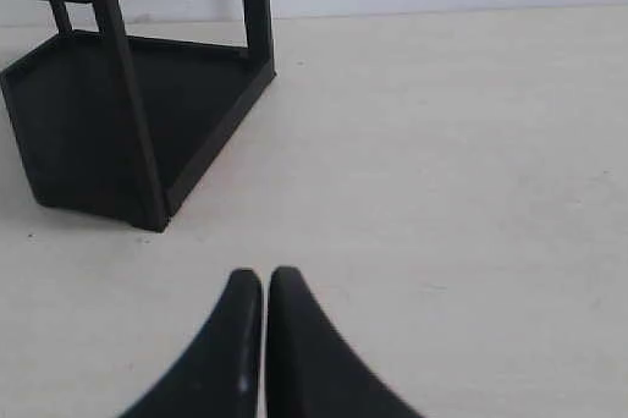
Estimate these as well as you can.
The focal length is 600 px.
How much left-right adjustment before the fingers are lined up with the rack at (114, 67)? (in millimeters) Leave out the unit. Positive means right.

-85

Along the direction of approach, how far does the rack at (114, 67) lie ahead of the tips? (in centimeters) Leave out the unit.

23.6

